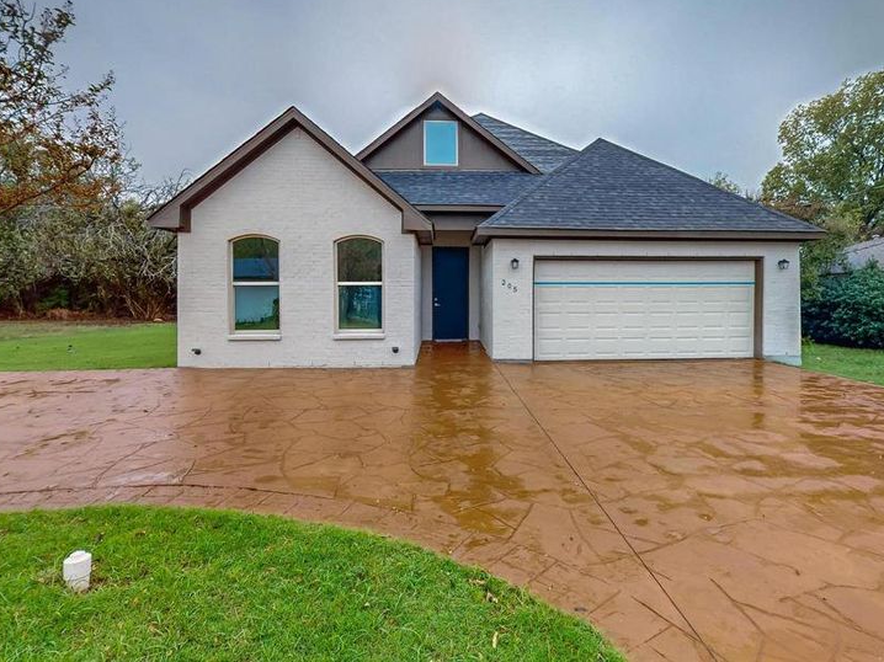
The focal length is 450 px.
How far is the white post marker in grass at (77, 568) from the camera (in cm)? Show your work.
Endpoints: (78, 550), (78, 592)
Actual size: about 23.5 cm
Apparent size = 592 - 550 = 42 px
Depth = focal length * actual size / apparent size = 450 * 23.5 / 42 = 251.8 cm
